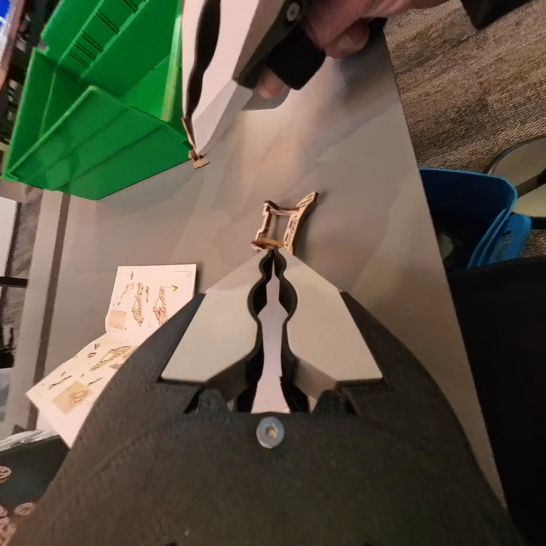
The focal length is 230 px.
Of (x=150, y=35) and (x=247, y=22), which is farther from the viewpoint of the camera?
(x=150, y=35)

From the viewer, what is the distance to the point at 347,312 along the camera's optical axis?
8.5cm

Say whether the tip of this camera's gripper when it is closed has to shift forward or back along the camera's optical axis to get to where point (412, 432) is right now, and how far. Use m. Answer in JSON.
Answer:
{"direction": "back", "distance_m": 0.099}

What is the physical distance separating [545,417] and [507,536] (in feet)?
0.412

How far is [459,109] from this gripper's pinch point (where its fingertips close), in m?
0.951

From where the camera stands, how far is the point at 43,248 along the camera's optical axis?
49.8cm

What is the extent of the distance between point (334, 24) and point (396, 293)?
0.141 meters

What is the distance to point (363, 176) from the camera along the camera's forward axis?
0.155 m

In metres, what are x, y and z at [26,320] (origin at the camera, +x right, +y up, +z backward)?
(-0.524, -0.102, -0.486)

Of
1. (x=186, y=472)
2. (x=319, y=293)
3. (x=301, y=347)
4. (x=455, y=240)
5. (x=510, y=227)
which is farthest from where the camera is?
(x=455, y=240)

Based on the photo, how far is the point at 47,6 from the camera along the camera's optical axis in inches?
70.41

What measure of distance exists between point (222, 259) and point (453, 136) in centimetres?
89.3

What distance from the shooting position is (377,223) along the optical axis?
14.6cm

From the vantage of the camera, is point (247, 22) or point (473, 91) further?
point (473, 91)

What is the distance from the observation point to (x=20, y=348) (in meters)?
0.478

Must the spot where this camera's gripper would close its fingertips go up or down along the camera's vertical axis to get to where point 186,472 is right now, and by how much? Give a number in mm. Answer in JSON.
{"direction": "down", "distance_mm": 53}

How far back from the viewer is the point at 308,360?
68 mm

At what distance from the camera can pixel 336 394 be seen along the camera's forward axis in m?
0.059

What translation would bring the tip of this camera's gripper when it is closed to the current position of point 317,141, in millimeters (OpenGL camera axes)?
(35, 87, -27)

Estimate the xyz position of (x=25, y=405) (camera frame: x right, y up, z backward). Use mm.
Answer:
(-444, -238, -411)

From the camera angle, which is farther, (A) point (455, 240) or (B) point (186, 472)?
(A) point (455, 240)

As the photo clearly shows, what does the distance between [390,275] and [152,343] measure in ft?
0.420

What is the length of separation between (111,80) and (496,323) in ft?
1.884

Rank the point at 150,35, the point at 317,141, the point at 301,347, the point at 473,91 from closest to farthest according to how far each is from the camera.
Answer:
the point at 301,347 → the point at 317,141 → the point at 150,35 → the point at 473,91

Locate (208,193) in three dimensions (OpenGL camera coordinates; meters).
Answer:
(-0.066, 0.082, -0.237)

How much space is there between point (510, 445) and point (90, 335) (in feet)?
1.415

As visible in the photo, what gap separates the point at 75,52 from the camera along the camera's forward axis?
334mm
